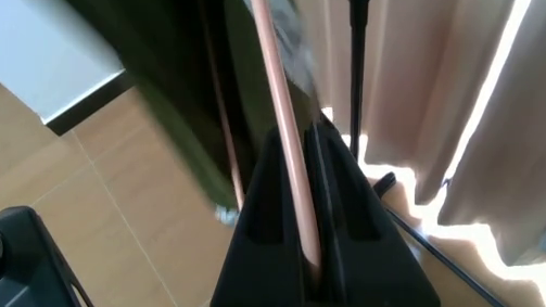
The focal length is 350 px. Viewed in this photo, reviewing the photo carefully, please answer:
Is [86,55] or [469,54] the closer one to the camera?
[469,54]

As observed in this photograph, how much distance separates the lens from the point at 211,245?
1.21 m

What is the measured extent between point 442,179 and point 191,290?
2.730ft

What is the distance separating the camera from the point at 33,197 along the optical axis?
151.0 cm

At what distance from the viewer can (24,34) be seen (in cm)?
135.6

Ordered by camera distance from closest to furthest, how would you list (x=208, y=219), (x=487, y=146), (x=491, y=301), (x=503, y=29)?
(x=503, y=29), (x=487, y=146), (x=491, y=301), (x=208, y=219)

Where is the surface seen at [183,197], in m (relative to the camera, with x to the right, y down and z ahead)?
(-0.338, 0.167, 1.333)

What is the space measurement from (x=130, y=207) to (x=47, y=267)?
38.76 inches

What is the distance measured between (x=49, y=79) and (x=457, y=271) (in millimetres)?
1722

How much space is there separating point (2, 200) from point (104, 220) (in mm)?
572

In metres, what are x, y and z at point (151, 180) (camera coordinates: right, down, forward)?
(-0.489, 0.108, 1.410)

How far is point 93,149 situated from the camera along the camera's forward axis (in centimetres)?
157.7

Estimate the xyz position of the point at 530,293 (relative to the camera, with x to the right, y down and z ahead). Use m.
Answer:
(0.660, 0.360, 0.894)

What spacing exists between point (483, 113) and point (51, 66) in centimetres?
162.9

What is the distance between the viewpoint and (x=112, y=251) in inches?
50.83

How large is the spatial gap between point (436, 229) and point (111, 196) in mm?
1198

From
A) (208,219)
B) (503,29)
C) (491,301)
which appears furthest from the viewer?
(208,219)

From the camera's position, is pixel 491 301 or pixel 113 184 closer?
pixel 491 301

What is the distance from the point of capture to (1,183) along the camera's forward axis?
1.60 meters

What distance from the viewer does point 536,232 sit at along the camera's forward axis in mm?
738

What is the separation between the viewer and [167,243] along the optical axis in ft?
4.11

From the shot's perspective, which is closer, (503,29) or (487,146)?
(503,29)

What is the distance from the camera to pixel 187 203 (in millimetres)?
1316
